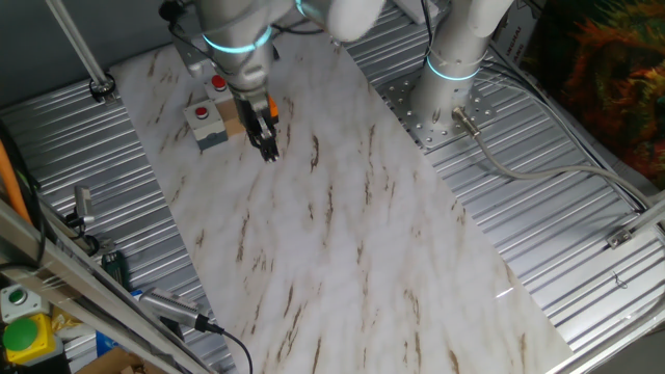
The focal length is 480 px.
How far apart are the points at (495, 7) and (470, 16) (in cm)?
4.7
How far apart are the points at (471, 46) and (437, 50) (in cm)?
7.7
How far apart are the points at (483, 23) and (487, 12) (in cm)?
3.0
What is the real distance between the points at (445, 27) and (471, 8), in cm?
9.9
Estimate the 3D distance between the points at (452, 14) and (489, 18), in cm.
7.5
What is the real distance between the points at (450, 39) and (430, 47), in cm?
7.9
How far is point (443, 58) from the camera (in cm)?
105.2
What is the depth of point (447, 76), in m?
1.09
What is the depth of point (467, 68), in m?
1.06
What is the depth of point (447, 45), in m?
1.02
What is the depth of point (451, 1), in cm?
94.6
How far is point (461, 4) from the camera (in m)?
0.92
